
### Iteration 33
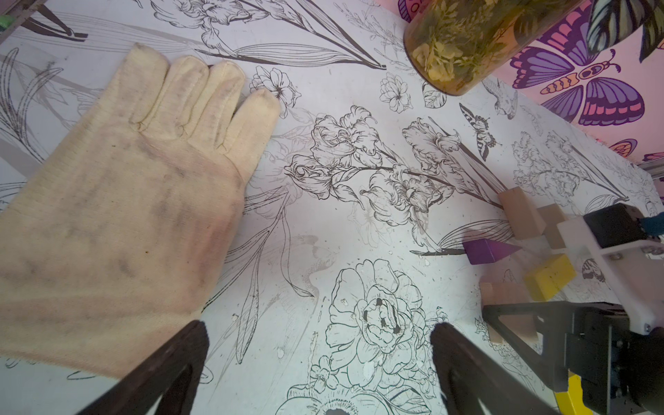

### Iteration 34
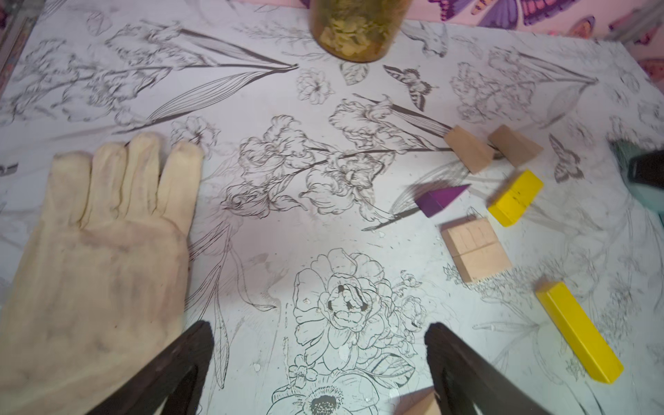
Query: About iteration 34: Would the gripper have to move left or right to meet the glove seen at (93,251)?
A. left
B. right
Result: A.
